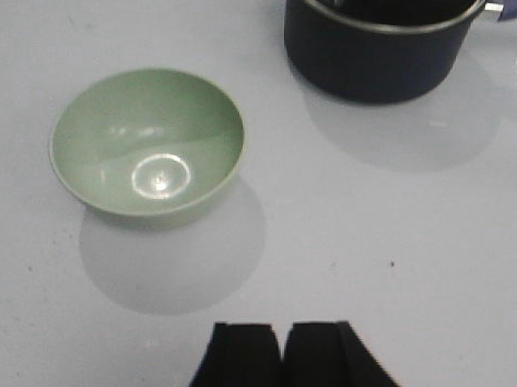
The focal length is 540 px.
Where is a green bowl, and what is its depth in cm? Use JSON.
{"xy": [148, 143], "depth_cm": 44.6}
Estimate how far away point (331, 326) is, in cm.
10.9
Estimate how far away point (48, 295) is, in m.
0.372
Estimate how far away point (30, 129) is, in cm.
44.5
